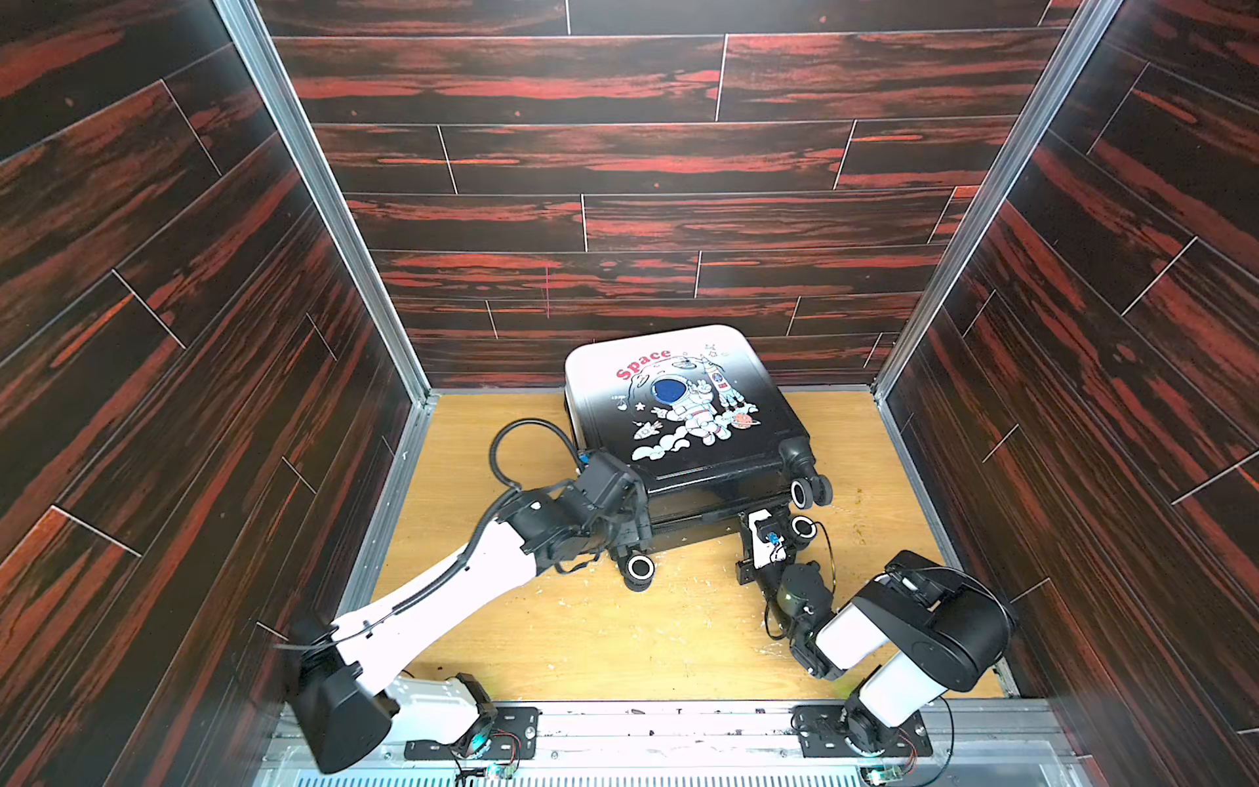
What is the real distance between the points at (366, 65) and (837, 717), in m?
1.24
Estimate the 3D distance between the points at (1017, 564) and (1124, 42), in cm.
78.8
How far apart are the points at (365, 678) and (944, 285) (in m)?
1.18
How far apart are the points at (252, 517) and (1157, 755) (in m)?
1.27
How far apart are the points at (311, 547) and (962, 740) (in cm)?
111.6
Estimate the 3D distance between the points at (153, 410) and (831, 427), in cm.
120.2
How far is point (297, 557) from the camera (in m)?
0.81
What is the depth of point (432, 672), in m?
0.82
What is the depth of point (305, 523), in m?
0.83
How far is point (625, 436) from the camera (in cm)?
83.6
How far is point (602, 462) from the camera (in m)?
0.56
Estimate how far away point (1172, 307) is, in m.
0.58
